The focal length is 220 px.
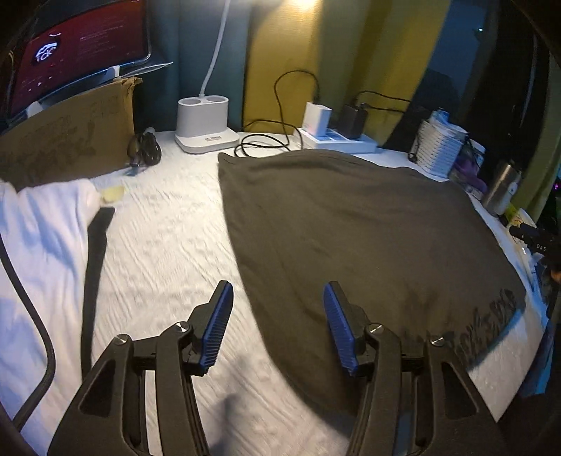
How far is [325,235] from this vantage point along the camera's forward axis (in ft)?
0.68

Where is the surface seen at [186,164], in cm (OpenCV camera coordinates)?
(-13.4, -9.6, 27.7)

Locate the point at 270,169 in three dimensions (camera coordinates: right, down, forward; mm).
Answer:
(-11, -82, 277)

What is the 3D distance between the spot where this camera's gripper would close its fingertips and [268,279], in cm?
3.9

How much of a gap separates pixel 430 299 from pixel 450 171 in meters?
0.47

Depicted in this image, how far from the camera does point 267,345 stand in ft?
0.45

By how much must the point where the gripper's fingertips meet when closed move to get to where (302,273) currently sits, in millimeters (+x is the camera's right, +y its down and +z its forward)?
(19, -1, 39)

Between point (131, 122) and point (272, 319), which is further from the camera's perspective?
point (131, 122)

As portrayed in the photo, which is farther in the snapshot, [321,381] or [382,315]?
[382,315]

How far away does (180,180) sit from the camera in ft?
0.81

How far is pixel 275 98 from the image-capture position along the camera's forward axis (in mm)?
347

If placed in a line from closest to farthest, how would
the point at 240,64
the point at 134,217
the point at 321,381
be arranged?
the point at 321,381 < the point at 134,217 < the point at 240,64

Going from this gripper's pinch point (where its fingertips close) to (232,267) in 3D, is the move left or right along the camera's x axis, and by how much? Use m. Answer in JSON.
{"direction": "left", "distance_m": 0.039}

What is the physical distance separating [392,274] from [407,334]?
65mm

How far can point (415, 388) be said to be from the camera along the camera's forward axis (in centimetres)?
5.4

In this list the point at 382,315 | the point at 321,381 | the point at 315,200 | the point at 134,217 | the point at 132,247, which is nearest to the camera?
the point at 321,381

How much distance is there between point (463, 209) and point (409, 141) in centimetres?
24.4

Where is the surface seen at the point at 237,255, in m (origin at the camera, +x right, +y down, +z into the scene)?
(-0.037, 0.021, 0.185)

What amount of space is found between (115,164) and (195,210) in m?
0.16

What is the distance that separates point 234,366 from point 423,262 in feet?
0.75

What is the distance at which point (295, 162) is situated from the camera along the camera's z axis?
11.45 inches

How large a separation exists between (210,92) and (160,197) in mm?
228

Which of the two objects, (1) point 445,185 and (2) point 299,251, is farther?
(1) point 445,185

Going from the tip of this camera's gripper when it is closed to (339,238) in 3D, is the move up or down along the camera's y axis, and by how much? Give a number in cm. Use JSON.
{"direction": "up", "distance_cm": 2.8}

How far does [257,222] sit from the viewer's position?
20.8cm

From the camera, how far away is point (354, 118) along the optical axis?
359mm

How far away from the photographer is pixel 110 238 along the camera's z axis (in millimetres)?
167
